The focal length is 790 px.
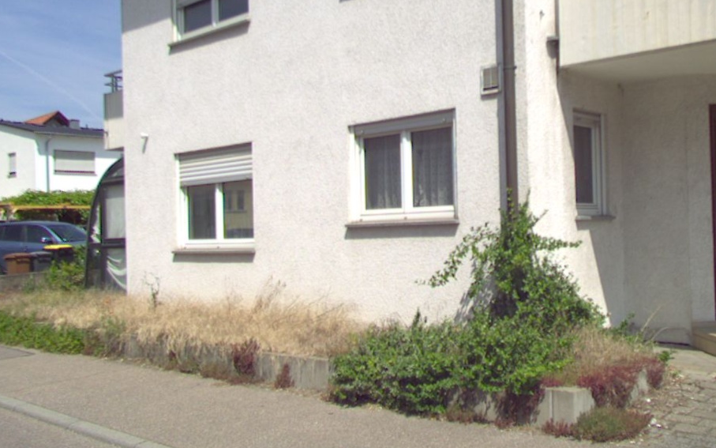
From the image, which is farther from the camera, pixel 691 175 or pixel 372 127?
pixel 372 127

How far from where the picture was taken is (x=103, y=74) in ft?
41.9

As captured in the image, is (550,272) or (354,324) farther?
(354,324)

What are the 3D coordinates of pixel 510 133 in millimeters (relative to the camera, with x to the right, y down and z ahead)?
(1323, -758, 6708)

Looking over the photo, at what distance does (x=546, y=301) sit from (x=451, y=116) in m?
1.96

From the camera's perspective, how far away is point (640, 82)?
25.7ft

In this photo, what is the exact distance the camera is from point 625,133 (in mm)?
7906

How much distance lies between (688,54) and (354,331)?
4011 millimetres

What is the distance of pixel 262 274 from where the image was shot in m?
9.32

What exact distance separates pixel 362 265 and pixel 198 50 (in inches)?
152

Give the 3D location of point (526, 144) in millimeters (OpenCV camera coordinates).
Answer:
(1470, -665, 6742)

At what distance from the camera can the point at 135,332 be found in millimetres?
9079

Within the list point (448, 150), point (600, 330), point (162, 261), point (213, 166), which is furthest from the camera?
point (162, 261)

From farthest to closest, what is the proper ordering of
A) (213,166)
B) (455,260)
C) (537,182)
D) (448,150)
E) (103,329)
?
(213,166) → (103,329) → (448,150) → (455,260) → (537,182)

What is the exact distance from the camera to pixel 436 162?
7865 mm

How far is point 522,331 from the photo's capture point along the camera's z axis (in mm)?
6276

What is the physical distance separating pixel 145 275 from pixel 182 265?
985 mm

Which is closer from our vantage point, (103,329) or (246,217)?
(103,329)

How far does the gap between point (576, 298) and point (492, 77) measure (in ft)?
6.75

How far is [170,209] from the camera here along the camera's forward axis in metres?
10.7

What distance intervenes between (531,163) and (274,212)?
3446 millimetres

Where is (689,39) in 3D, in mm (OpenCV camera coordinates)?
(2661, -1438, 6130)

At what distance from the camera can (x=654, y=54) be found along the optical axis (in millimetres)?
6744
